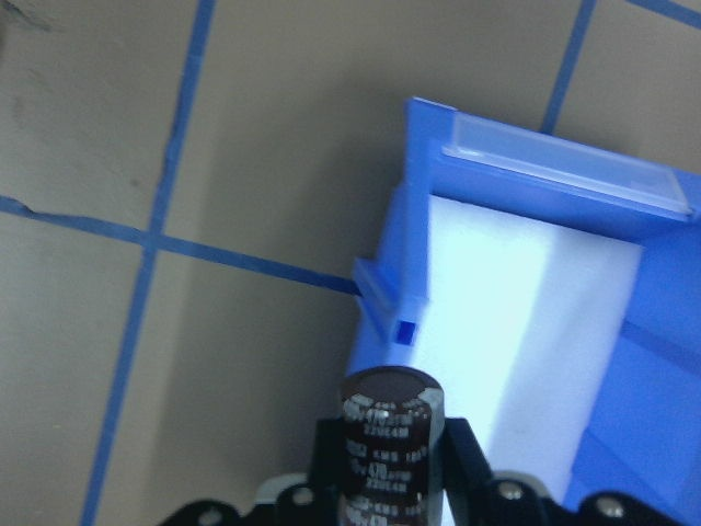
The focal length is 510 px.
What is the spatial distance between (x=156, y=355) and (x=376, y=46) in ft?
0.83

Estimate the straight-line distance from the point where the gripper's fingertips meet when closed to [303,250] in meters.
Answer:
0.20

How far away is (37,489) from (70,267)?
16.5 centimetres

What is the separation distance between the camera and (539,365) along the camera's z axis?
0.37m

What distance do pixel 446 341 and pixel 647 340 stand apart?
138 mm

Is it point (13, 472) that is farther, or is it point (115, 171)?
point (13, 472)

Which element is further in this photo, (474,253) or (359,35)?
(474,253)

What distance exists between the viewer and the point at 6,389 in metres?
0.34

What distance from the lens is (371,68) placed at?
32.9cm

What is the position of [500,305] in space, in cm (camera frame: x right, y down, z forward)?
(10.2, 3.2, 36.1)

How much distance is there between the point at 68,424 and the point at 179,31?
27.4cm

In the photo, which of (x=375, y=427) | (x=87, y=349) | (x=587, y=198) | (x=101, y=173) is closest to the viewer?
(x=375, y=427)

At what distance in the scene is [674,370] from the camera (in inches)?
12.73

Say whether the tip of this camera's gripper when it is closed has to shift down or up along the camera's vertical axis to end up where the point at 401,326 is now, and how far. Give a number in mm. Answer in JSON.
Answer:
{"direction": "up", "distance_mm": 31}

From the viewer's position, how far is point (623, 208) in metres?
0.31

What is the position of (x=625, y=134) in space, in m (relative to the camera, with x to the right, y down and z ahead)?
(0.193, -0.090, 0.363)

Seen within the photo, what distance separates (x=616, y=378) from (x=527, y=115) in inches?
7.91

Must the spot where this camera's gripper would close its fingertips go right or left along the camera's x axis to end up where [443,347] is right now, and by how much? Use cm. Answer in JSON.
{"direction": "right", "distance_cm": 5.0}

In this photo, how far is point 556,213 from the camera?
1.096 ft

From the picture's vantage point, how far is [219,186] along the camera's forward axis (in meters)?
0.33

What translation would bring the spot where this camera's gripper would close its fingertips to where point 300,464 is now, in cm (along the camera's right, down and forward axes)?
(-5.3, 9.3, 22.0)

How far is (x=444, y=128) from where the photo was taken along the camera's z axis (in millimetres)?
276

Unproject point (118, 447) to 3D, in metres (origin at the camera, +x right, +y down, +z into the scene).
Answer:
(-0.169, 0.134, 0.359)

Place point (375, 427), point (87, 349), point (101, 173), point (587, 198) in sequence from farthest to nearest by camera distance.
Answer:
point (87, 349)
point (101, 173)
point (587, 198)
point (375, 427)

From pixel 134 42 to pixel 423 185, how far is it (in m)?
0.20

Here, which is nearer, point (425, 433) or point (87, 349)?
point (425, 433)

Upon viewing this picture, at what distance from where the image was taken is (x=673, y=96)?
36.2cm
